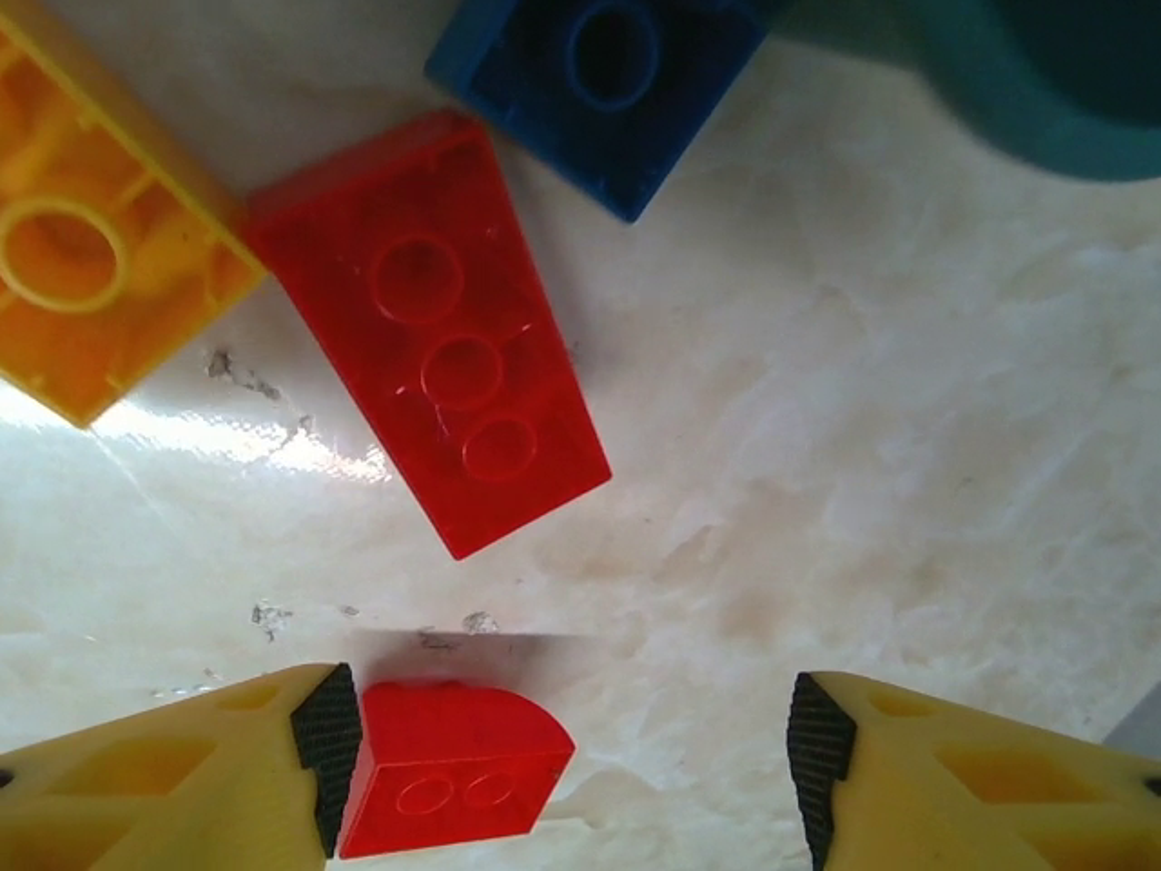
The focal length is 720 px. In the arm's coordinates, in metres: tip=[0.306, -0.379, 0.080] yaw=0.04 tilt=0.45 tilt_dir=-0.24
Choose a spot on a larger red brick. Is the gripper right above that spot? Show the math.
Larger red brick: at (436, 338)
Going straight down, the gripper lands at: (482, 533)
Error right in the image ≈ -0.004 m
Error up in the image ≈ 0.036 m
Image right, in the arm's axes = (cos(yaw), sin(yaw)) = (cos(0.04), sin(0.04)) = (0.999, 0.040)
Image up, in the arm's axes = (-sin(yaw), cos(yaw)) = (-0.040, 0.999)
Move = error right × image right + error up × image up = -0.004 × (0.999, 0.040) + 0.036 × (-0.040, 0.999) = (-0.005, 0.036) m
New position = tip + move = (0.306, -0.379) + (-0.005, 0.036) = (0.301, -0.343) m
Distance to move = √((-0.005)² + 0.036²) = 0.036 m
Lined up (within 0.02 m)? 0.036 ≥ 0.02, so no
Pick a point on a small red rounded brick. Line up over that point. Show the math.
Small red rounded brick: at (445, 763)
Going straight down, the gripper lands at: (482, 533)
Error right in the image ≈ -0.012 m
Error up in the image ≈ -0.060 m
Image right, in the arm's axes = (cos(yaw), sin(yaw)) = (cos(0.04), sin(0.04)) = (0.999, 0.040)
Image up, in the arm's axes = (-sin(yaw), cos(yaw)) = (-0.040, 0.999)
Move = error right × image right + error up × image up = -0.012 × (0.999, 0.040) + (-0.060) × (-0.040, 0.999) = (-0.010, -0.060) m
New position = tip + move = (0.306, -0.379) + (-0.010, -0.060) = (0.296, -0.439) m
Distance to move = √((-0.010)² + (-0.060)²) = 0.061 m
Lined up before moving (within 0.02 m)? 0.061 ≥ 0.02, so no
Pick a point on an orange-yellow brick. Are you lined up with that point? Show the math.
Orange-yellow brick: at (82, 254)
Going straight down, the gripper lands at: (482, 533)
Error right in the image ≈ -0.044 m
Error up in the image ≈ 0.053 m
Image right, in the arm's axes = (cos(yaw), sin(yaw)) = (cos(0.04), sin(0.04)) = (0.999, 0.040)
Image up, in the arm's axes = (-sin(yaw), cos(yaw)) = (-0.040, 0.999)
Move = error right × image right + error up × image up = -0.044 × (0.999, 0.040) + 0.053 × (-0.040, 0.999) = (-0.046, 0.051) m
New position = tip + move = (0.306, -0.379) + (-0.046, 0.051) = (0.260, -0.328) m
Distance to move = √((-0.046)² + 0.051²) = 0.069 m
Lined up (within 0.02 m)? 0.069 ≥ 0.02, so no
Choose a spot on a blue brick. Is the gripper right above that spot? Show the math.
Blue brick: at (608, 80)
Going straight down, the gripper lands at: (482, 533)
Error right in the image ≈ 0.024 m
Error up in the image ≈ 0.068 m
Image right, in the arm's axes = (cos(yaw), sin(yaw)) = (cos(0.04), sin(0.04)) = (0.999, 0.040)
Image up, in the arm's axes = (-sin(yaw), cos(yaw)) = (-0.040, 0.999)
Move = error right × image right + error up × image up = 0.024 × (0.999, 0.040) + 0.068 × (-0.040, 0.999) = (0.021, 0.069) m
New position = tip + move = (0.306, -0.379) + (0.021, 0.069) = (0.327, -0.310) m
Distance to move = √(0.021² + 0.069²) = 0.072 m
Lined up (within 0.02 m)? 0.072 ≥ 0.02, so no
